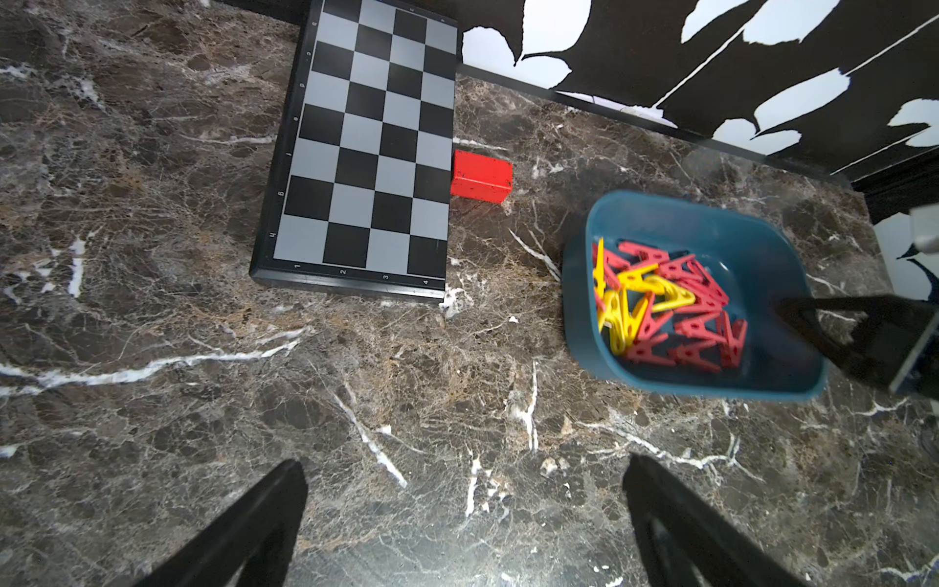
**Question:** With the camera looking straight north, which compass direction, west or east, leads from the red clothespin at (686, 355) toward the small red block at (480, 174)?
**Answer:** west

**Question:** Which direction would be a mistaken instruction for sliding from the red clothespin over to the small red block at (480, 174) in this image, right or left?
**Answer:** right

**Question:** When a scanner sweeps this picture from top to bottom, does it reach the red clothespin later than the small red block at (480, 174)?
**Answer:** yes

